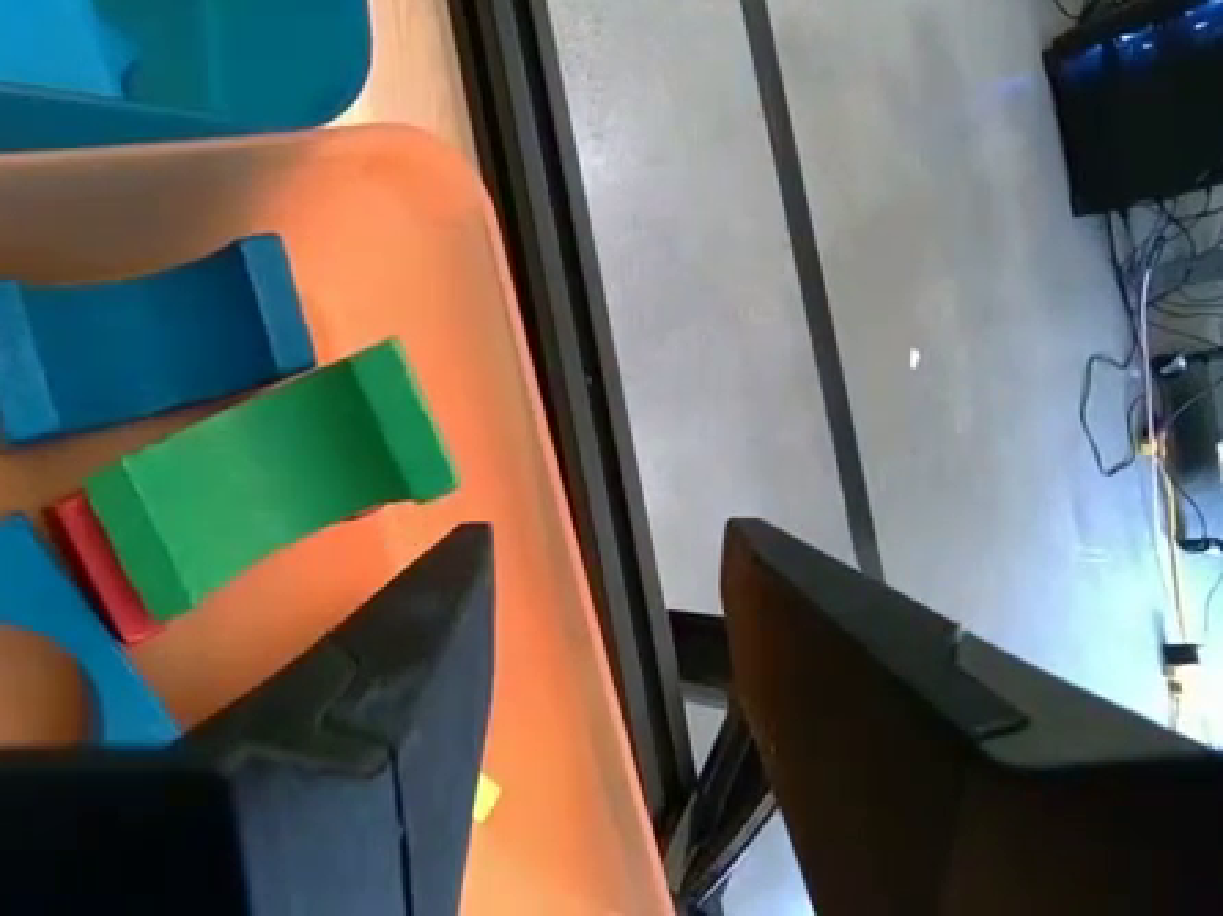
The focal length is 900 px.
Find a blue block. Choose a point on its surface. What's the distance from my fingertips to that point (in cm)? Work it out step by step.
Where the fingertips would meet: at (598, 569), depth ≈ 10.9 cm
Blue block: at (97, 355), depth ≈ 17.2 cm
Ahead = object depth − fingertip depth = 17.2 − 10.9 = 6.3 cm
Right of the fingertips ≈ -9.1 cm
Down from the fingertips ≈ -3.0 cm
Distance = √(ahead² + right² + down²) = √(6.3² + (-9.1)² + (-3.0)²) = 11.5 cm
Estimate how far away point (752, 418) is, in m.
1.517
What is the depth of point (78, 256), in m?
0.163
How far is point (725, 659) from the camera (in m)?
0.274
